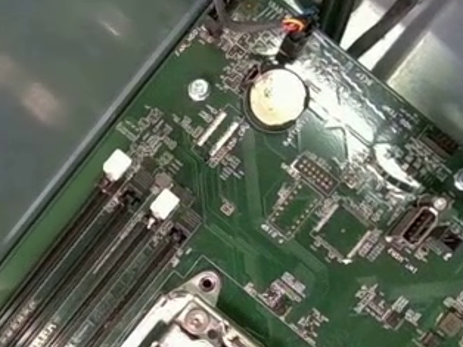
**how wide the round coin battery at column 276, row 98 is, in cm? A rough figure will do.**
2 centimetres

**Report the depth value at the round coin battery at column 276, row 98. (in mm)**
203 millimetres

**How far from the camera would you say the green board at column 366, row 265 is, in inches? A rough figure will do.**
8 inches

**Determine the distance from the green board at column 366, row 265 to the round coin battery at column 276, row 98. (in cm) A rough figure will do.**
7 centimetres

